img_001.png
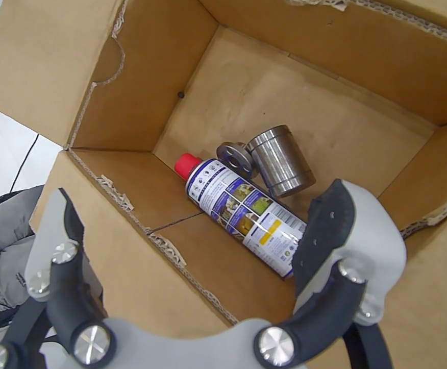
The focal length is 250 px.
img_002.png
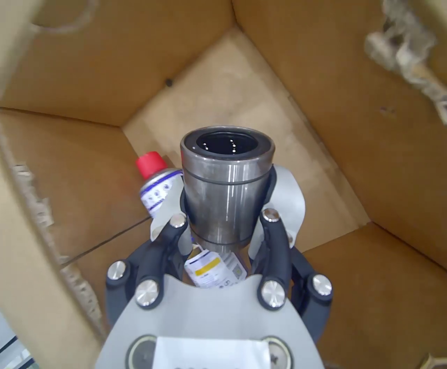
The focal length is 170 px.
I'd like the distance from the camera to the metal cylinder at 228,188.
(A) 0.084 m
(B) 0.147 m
A
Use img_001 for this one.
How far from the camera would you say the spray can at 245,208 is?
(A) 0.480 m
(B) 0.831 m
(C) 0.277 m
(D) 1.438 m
C
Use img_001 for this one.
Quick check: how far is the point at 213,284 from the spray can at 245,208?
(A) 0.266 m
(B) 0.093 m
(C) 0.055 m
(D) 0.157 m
B
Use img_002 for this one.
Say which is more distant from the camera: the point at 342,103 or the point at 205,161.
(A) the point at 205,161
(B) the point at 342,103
B
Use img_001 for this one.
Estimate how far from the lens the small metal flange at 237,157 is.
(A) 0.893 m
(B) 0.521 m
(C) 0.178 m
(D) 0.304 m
D
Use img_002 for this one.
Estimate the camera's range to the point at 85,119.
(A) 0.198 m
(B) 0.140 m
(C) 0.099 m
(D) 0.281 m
A
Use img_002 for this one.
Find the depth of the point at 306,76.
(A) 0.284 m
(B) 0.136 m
B
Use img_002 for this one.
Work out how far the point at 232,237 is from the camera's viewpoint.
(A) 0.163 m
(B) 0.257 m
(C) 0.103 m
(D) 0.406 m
C
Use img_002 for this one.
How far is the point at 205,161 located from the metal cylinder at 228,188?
0.017 m
